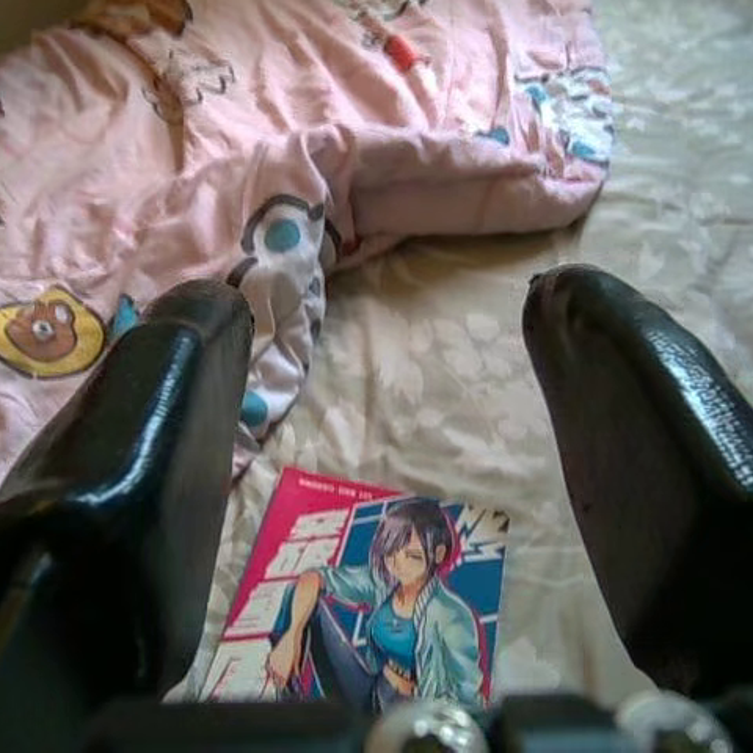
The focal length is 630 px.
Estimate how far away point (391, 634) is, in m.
0.348
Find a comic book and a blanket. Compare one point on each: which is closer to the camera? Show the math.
Comic book: at (367, 603), depth ≈ 35.8 cm
Blanket: at (237, 181), depth ≈ 47.0 cm
Comparison: 35.8 < 47.0
Closer to the camera: comic book
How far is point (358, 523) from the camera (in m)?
0.388
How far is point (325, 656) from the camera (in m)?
0.339
